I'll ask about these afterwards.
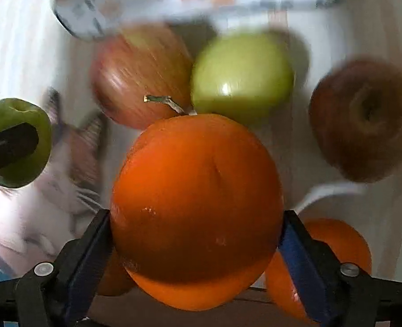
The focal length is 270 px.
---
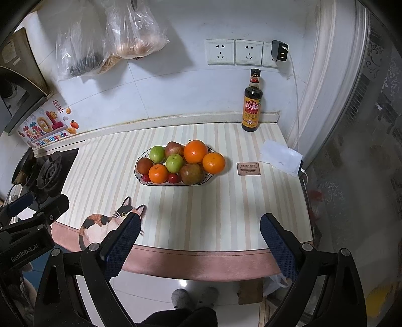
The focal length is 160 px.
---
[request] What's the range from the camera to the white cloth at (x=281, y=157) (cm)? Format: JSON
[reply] {"result_cm": 46.5}
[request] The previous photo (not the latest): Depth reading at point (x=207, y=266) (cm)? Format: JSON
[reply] {"result_cm": 8.8}
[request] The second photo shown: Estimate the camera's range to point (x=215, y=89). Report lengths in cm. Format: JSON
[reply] {"result_cm": 49.7}
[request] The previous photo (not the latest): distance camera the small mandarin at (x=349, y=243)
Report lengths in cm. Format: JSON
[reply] {"result_cm": 11.9}
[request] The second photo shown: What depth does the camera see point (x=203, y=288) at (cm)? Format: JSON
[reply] {"result_cm": 87.5}
